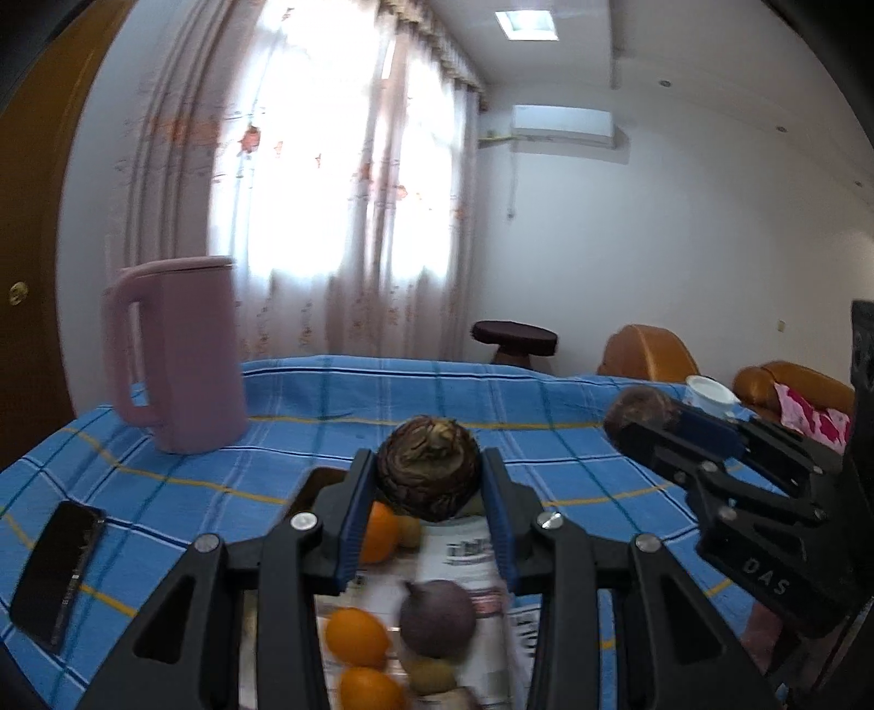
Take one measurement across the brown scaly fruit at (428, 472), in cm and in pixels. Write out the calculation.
True size ~ 3.7 cm
Edges: (428, 415), (428, 521)
Size in pixels = 521 - 415 = 106 px
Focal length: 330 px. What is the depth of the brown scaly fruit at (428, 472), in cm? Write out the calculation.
Distance = focal length * true size / size in pixels = 330 * 3.7 / 106 = 11.5 cm
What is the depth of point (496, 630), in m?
0.163
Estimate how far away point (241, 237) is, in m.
0.862
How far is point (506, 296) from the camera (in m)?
2.562
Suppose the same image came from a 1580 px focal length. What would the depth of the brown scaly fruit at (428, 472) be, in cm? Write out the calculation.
Distance = focal length * true size / size in pixels = 1580 * 3.7 / 106 = 55.2 cm
